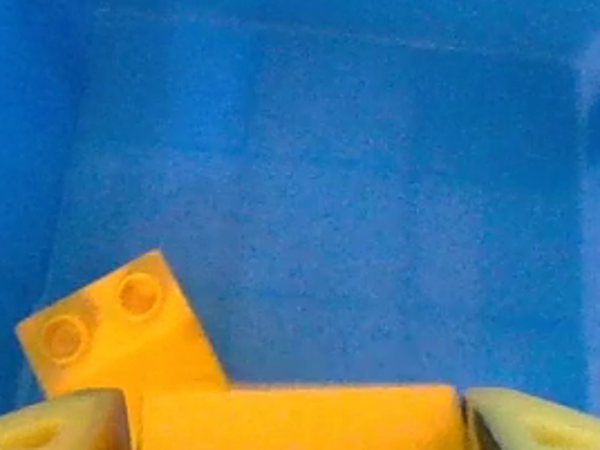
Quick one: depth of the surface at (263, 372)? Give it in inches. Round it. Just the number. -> 8
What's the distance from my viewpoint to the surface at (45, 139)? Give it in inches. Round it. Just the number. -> 7
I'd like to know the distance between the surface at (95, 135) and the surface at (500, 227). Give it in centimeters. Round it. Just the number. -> 10
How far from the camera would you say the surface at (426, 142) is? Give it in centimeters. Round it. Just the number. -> 22
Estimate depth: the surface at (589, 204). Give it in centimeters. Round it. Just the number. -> 21
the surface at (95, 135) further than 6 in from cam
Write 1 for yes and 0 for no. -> 1
